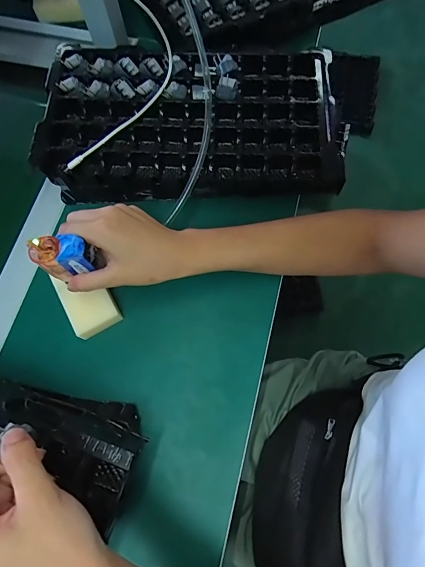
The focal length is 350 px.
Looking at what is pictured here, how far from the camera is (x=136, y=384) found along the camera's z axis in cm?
39.5

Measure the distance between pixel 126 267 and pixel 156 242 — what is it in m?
0.040

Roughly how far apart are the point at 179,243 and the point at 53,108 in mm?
245

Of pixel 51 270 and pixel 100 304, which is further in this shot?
pixel 100 304

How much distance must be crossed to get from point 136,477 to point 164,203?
1.054 feet

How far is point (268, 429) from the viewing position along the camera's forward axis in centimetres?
47.2

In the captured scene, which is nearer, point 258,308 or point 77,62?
point 258,308

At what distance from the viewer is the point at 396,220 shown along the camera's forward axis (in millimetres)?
369

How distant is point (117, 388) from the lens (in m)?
0.393

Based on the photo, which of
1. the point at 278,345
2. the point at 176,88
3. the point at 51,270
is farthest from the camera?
the point at 278,345

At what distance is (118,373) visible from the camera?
399mm

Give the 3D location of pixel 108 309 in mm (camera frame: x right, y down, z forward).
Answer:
(-116, 29, 393)

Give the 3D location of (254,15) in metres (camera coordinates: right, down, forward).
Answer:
(0.060, -0.384, 0.505)

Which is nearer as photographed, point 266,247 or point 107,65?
point 266,247

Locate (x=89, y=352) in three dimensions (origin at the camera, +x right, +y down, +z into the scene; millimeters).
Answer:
(-142, 80, 407)

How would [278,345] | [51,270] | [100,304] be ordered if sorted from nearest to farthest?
[51,270] → [100,304] → [278,345]

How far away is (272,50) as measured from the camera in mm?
497

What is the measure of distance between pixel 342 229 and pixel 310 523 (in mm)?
320

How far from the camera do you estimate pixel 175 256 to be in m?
0.364

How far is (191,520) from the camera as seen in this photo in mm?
355

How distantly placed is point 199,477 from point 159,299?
0.196 m

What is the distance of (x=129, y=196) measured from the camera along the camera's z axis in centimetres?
46.8

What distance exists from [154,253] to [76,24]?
1.566ft
